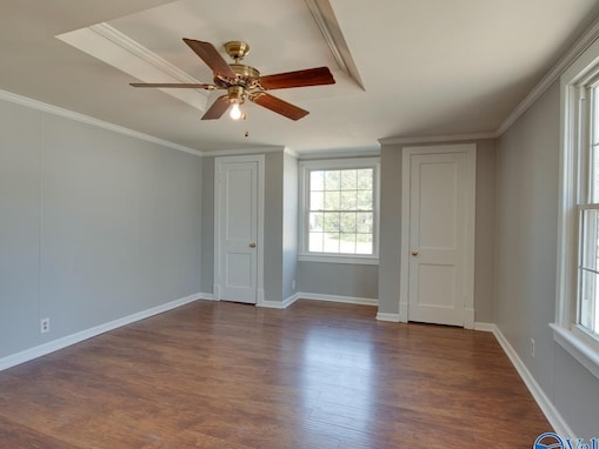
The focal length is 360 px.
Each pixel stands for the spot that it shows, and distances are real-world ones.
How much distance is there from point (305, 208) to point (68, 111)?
3528 millimetres

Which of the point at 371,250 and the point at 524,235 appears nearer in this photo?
the point at 524,235

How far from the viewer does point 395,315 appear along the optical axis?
15.3 ft

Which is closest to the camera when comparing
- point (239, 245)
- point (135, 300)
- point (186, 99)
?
point (186, 99)

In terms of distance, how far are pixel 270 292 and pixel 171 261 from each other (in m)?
1.48

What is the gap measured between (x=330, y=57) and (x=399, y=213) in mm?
2510

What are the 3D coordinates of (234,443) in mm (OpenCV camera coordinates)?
(-380, 1273, 2049)

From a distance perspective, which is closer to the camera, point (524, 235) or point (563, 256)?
point (563, 256)

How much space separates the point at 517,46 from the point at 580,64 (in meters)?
0.34

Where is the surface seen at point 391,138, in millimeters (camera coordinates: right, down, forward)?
(1123, -1074, 4517)

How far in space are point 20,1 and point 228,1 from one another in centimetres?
101

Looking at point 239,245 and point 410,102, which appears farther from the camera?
point 239,245

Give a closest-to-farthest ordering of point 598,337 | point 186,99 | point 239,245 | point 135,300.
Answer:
point 598,337 < point 186,99 < point 135,300 < point 239,245

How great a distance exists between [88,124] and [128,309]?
2.17m

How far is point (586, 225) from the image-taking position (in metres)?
2.19

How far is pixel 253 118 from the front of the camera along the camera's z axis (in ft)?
12.0

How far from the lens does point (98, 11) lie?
1.71 m

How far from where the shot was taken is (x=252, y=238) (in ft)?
17.3

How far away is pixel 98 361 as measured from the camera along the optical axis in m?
3.06

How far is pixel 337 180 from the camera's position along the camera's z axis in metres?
5.67

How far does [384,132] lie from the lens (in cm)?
423

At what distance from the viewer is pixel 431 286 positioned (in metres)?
4.54

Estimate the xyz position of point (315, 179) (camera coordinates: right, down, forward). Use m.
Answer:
(0.25, -0.73, 5.78)
